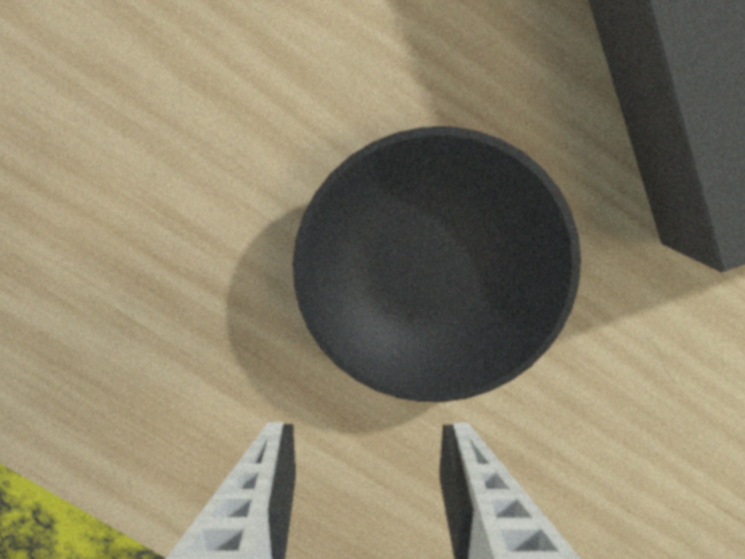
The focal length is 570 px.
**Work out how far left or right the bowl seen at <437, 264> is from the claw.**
0.029 m to the right

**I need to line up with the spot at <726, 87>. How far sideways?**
0.104 m to the right

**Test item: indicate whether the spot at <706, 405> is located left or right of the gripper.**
right

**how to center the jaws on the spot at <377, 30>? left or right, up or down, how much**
0.005 m to the right; 0.087 m up

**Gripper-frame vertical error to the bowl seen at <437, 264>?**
0.003 m up

